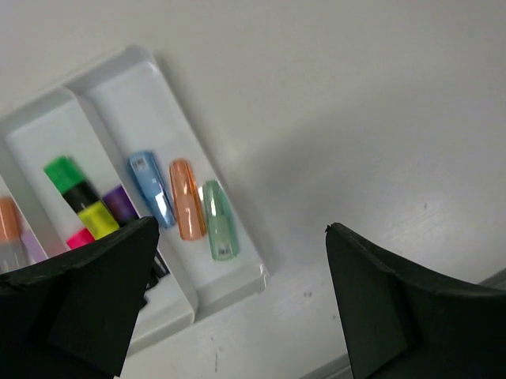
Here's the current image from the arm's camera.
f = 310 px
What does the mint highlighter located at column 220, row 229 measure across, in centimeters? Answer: I'd put it at 2.8 centimeters.
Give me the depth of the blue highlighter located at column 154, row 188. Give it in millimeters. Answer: 318 millimeters, roughly.
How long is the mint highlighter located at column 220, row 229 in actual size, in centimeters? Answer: 8.5 centimeters.
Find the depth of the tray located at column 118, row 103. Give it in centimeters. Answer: Approximately 32.5 centimeters.
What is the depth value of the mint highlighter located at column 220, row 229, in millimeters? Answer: Close to 330 millimeters.
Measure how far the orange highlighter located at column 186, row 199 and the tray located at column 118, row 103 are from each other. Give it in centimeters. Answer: Estimated: 12.6 centimeters.
